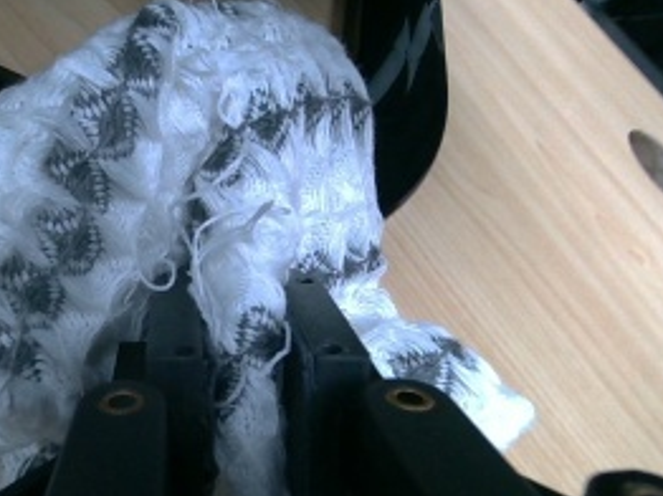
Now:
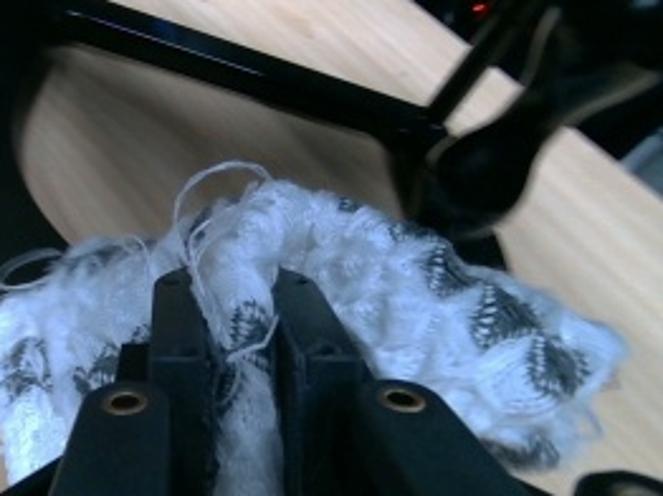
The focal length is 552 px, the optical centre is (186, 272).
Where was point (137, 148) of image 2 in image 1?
out of view
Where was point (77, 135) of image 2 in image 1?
out of view
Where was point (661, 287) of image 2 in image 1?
[590, 114]
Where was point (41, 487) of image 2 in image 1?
on the gripper
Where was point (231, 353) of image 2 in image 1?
moved
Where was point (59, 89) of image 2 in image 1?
out of view
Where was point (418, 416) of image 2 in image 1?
on the gripper
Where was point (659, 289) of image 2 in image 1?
[587, 116]
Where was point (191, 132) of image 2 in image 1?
out of view
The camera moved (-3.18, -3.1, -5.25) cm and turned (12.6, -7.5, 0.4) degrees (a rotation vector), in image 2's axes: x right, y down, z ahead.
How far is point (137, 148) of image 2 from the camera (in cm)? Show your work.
Match in image 1: out of view, so can't triangulate
Depth by eye ≈ 24.3 cm
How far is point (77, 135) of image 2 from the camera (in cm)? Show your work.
Match in image 1: out of view, so can't triangulate
Depth by eye ≈ 23.6 cm
